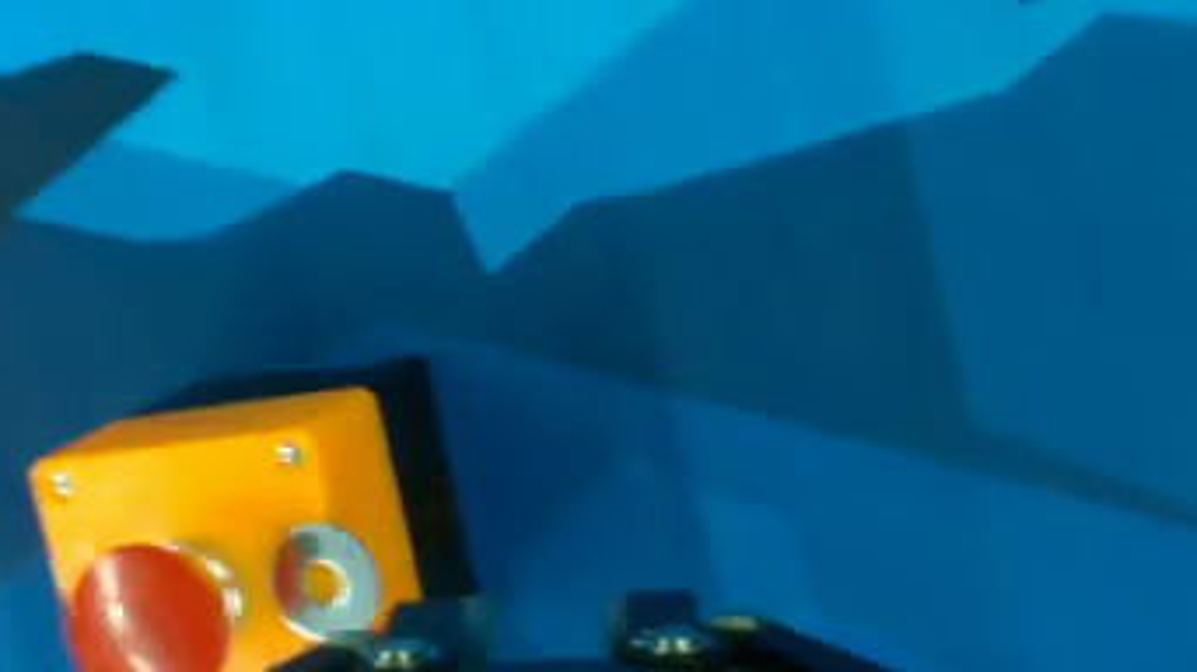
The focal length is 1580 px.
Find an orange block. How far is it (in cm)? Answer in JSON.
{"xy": [218, 512], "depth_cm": 36.6}
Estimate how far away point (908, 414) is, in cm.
37.1
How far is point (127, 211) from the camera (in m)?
0.440
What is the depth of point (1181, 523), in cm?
35.3
